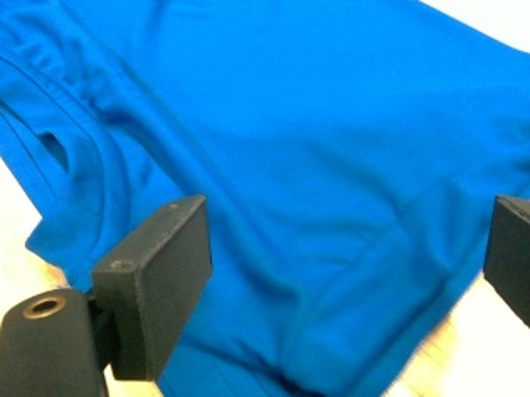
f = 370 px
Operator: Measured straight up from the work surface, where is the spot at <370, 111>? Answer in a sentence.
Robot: It's 0.0 centimetres up.
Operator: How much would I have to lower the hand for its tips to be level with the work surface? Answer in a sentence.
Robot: The tips are 2.3 centimetres up.
